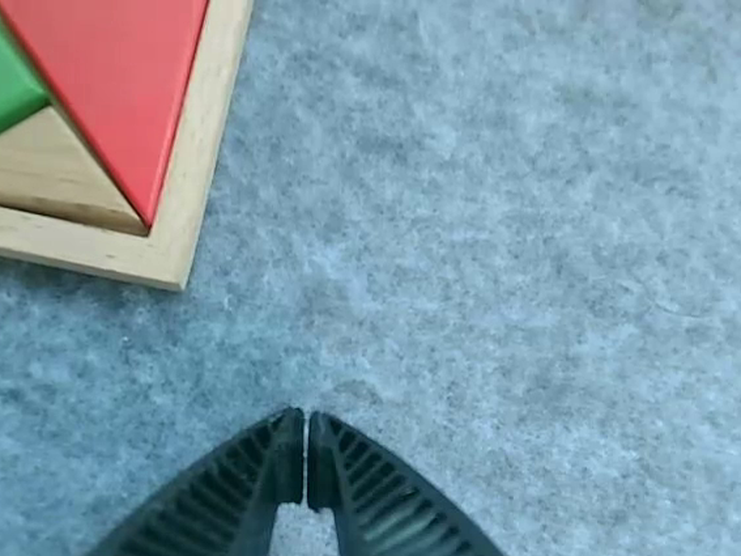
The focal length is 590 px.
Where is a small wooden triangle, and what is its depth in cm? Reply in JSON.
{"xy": [35, 169], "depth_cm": 13.4}
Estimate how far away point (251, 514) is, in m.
0.093
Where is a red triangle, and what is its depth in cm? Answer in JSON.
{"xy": [114, 58], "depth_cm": 14.0}
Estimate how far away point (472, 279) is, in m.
0.154
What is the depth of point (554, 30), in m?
0.174
